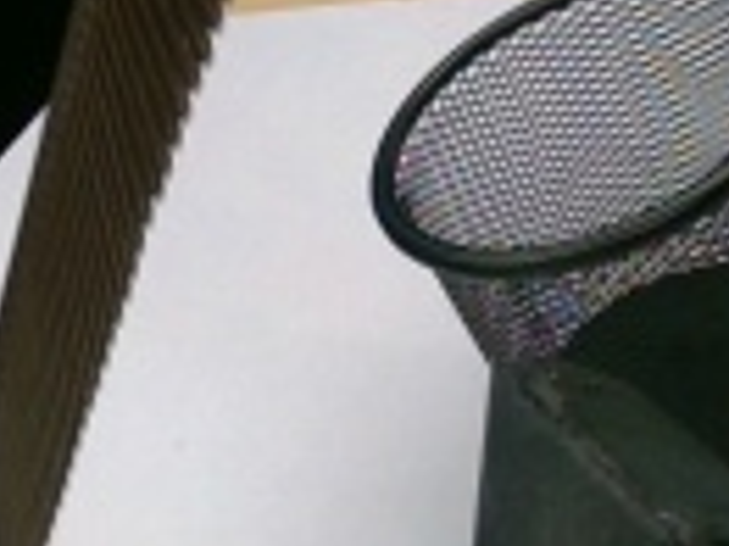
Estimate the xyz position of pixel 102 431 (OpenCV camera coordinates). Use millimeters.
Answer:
(-91, 55, 413)

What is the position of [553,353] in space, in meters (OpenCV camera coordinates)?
(0.037, 0.017, 0.254)

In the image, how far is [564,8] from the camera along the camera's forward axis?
0.949ft

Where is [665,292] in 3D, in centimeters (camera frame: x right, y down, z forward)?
(5.4, 0.4, 23.8)

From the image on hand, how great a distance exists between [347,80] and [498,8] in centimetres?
6.3

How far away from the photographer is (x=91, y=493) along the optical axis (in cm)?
39.4

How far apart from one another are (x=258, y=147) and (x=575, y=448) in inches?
16.59

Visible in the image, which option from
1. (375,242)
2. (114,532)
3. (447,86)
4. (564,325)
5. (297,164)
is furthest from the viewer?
(297,164)

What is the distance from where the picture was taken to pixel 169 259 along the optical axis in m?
0.472

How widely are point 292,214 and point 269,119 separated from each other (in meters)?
0.072

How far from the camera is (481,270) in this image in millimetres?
237

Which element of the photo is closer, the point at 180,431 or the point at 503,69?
the point at 503,69

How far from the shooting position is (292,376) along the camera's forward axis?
0.392 m

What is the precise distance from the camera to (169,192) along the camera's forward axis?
1.668 ft

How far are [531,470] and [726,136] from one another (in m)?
0.206

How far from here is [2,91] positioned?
4.810 feet

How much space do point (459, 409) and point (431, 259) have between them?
11.3cm

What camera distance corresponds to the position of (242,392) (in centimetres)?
39.5

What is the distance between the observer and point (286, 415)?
38.0 cm

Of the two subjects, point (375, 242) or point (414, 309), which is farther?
point (375, 242)

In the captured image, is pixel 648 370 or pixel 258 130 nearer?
pixel 648 370

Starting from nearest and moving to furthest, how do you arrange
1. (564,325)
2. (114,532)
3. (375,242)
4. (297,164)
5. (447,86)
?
(564,325)
(447,86)
(114,532)
(375,242)
(297,164)

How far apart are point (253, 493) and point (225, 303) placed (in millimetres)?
92
